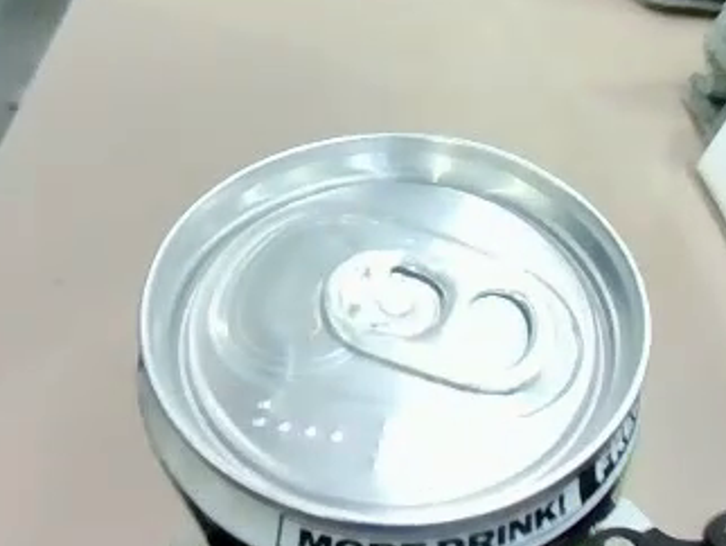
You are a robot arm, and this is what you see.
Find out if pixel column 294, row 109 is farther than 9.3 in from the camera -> yep
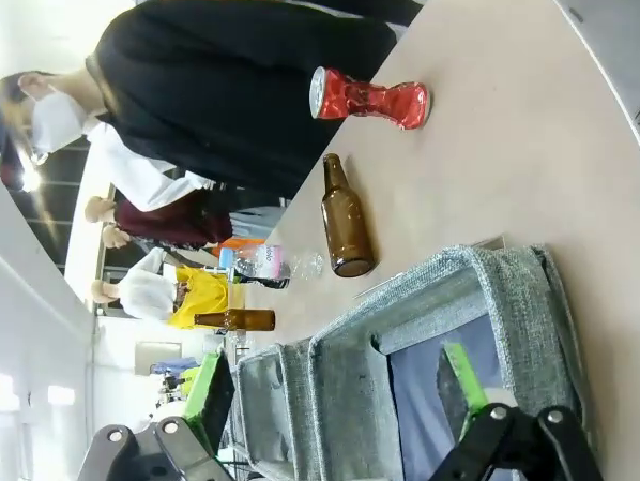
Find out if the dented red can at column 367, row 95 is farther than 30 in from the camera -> nope
